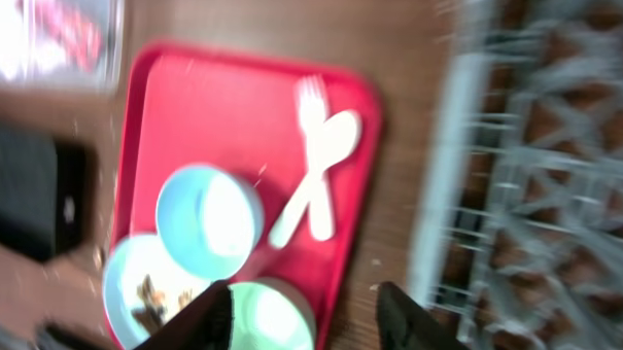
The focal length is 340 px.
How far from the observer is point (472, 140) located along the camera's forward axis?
0.910 ft

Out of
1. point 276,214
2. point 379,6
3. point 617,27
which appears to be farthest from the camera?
point 276,214

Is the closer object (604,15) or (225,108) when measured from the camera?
(604,15)

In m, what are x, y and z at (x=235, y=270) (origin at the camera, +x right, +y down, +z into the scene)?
(-0.082, 0.102, 0.357)

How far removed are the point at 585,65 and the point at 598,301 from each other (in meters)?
0.18

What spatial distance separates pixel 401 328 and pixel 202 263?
33.8cm

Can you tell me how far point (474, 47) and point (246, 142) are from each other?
23.1cm

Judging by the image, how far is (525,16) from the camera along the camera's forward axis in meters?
0.26

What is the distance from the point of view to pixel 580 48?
0.25 m

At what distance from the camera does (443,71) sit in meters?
0.29

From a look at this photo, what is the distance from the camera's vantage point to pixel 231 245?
0.38 metres

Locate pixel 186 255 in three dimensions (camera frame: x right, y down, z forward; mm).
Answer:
(-139, 90, 368)

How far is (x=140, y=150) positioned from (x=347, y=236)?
280mm

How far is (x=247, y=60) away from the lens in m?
0.34

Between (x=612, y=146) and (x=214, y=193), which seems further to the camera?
(x=214, y=193)

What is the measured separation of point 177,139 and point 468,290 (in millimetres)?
342

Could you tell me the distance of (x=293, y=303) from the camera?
0.33 m

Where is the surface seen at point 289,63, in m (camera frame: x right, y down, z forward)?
(-0.021, -0.106, 0.317)

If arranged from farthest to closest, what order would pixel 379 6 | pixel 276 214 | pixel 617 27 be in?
pixel 276 214, pixel 379 6, pixel 617 27

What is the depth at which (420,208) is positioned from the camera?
1.010ft

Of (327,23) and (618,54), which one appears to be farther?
(327,23)

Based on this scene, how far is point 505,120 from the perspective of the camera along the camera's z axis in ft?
0.88

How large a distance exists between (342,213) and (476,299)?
0.14 metres
